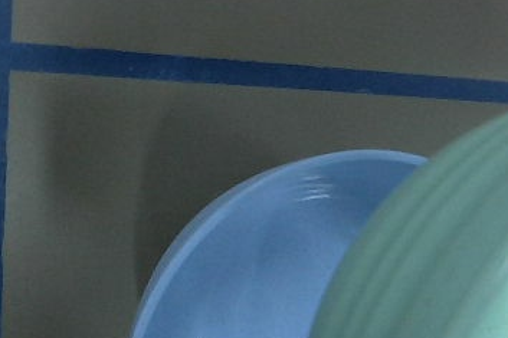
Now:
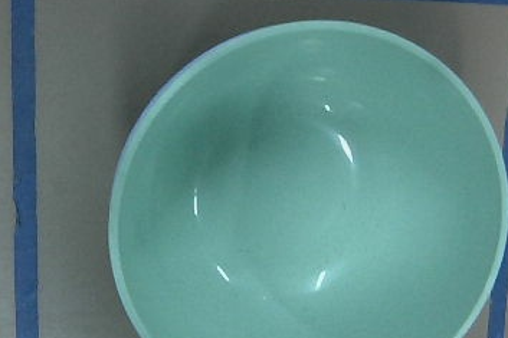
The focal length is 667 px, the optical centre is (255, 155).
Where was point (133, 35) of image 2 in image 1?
[127, 138]
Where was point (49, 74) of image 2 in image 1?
[23, 185]
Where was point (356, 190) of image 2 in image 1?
hidden
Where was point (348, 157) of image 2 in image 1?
hidden
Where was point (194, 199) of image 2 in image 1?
[198, 335]
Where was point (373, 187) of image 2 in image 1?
hidden
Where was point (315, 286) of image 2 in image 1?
out of view
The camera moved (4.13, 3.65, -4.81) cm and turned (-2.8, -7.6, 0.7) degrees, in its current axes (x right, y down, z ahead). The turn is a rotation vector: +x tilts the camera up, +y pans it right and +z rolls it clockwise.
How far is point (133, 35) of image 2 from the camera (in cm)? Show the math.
In image 1: (127, 138)
Lens distortion: small
Without the rotation = (127, 138) rotated by (2.8, 7.6, -0.7) degrees = (216, 107)
Disparity in x = 216 − 133 = 83 px
Pixels from centre = 216 − 255 = -39 px
Depth = (focal length × move right − pixels from centre × move ahead) / disparity = (667 × 4.13 − (-39) × (-4.81)) / 83 = (2754.71 − 187.59) / 83 = 2567.12 / 83 = 30.9 cm
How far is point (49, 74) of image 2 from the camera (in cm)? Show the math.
In image 1: (23, 185)
Lens distortion: small
Without the rotation = (23, 185) rotated by (2.8, 7.6, -0.7) degrees = (119, 154)
Disparity in y = 154 − 74 = 80 px
Pixels from centre = 154 − 155 = -1 px
Depth = (focal length × move down − pixels from centre × move ahead) / disparity = (667 × 3.65 − (-1) × (-4.81)) / 80 = (2434.55 − 4.81) / 80 = 2429.74 / 80 = 30.4 cm
